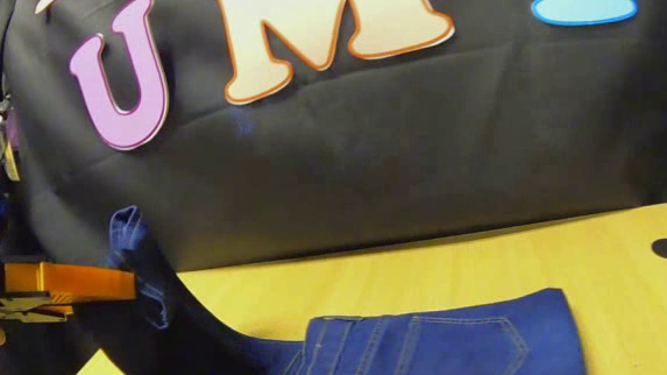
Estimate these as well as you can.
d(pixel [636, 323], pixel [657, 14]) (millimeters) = 524
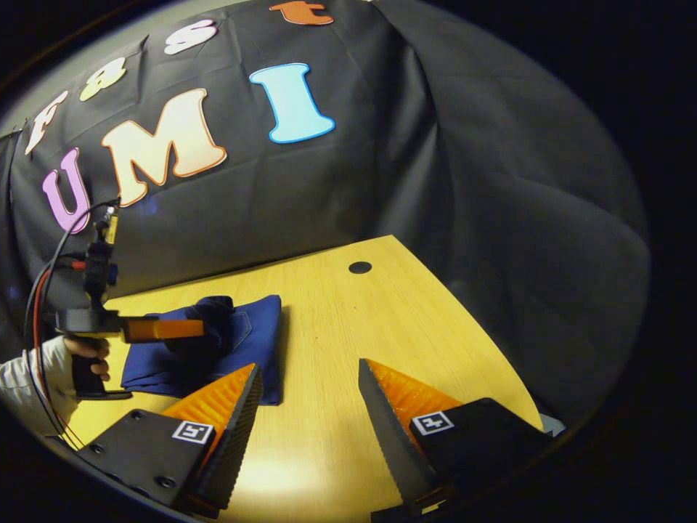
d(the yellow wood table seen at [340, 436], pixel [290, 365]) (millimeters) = 158
